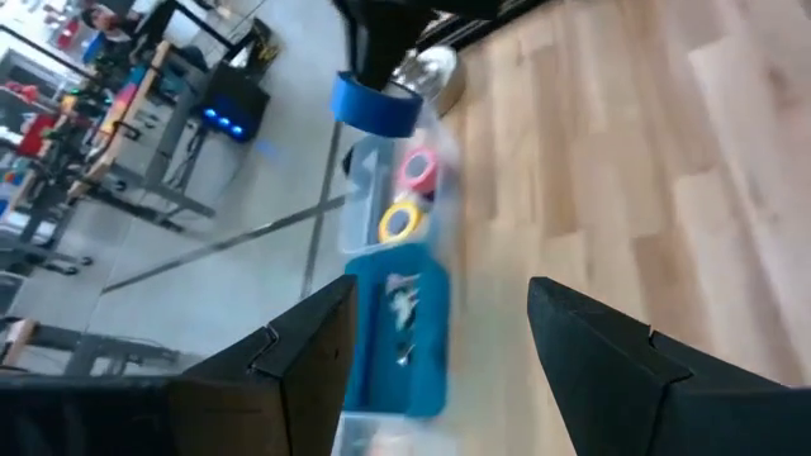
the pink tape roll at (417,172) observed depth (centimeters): 54.0
